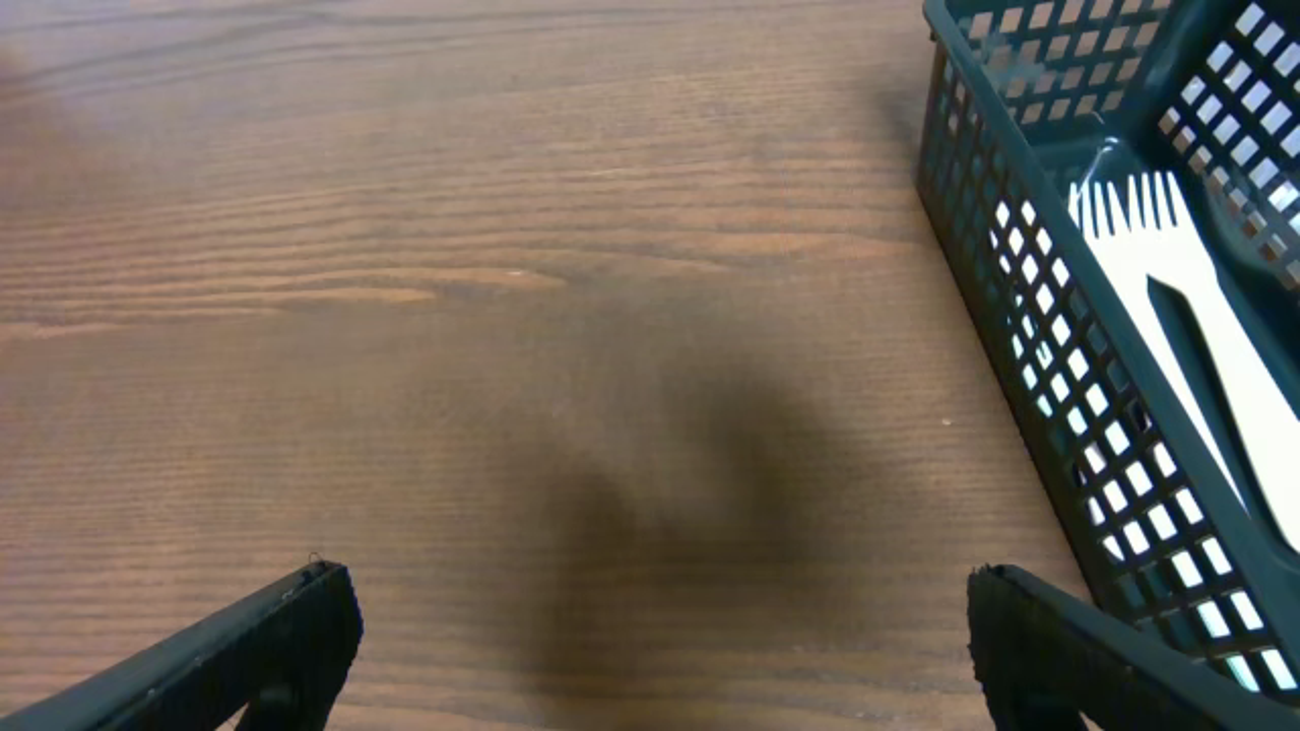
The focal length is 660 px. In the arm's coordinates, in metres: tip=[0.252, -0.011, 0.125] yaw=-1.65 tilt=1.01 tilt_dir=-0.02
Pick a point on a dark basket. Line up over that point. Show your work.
Dark basket: pixel (1016, 242)
Going straight down, the gripper lands at: (688, 692)
Error right in the picture ≈ 0.116 m
Error up in the picture ≈ 0.133 m
Picture right, in the arm's axes = (cos(yaw), sin(yaw)) = (cos(-1.65), sin(-1.65)) = (-0.079, -0.997)
Picture up, in the arm's axes = (-sin(yaw), cos(yaw)) = (0.997, -0.079)
Move = error right × picture right + error up × picture up = 0.116 × (-0.079, -0.997) + 0.133 × (0.997, -0.079) = (0.123, -0.126) m
Goal = tip + move = (0.252, -0.011) + (0.123, -0.126) = (0.375, -0.137) m
Length of the move = √(0.123² + (-0.126)²) = 0.176 m
Lined up to begin with (within 0.02 m)? 0.176 ≥ 0.02, so no
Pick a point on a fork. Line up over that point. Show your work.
Fork: pixel (1195, 264)
Going straight down, the gripper lands at: (688, 692)
Error right in the picture ≈ 0.208 m
Error up in the picture ≈ 0.155 m
Picture right, in the arm's axes = (cos(yaw), sin(yaw)) = (cos(-1.65), sin(-1.65)) = (-0.079, -0.997)
Picture up, in the arm's axes = (-sin(yaw), cos(yaw)) = (0.997, -0.079)
Move = error right × picture right + error up × picture up = 0.208 × (-0.079, -0.997) + 0.155 × (0.997, -0.079) = (0.138, -0.220) m
Goal = tip + move = (0.252, -0.011) + (0.138, -0.220) = (0.390, -0.231) m
Length of the move = √(0.138² + (-0.220)²) = 0.260 m
Lined up to begin with (within 0.02 m)? 0.260 ≥ 0.02, so no
